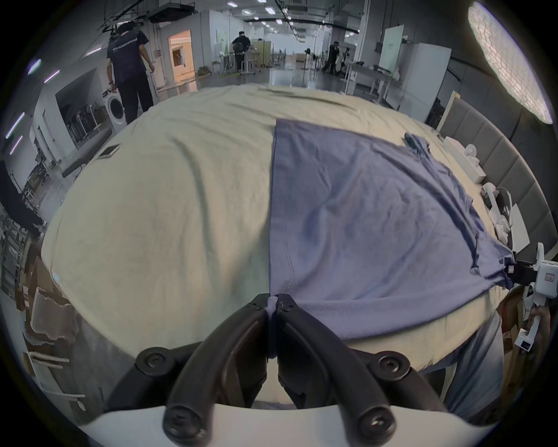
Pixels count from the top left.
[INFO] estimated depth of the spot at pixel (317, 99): 0.569 meters.
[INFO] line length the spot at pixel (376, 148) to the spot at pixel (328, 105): 0.325 meters.
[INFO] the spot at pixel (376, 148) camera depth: 0.365 meters.
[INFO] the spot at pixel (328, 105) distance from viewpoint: 0.532 meters.
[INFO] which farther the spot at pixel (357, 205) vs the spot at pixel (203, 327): The spot at pixel (357, 205).
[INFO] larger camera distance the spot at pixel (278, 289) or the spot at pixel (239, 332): The spot at pixel (278, 289).
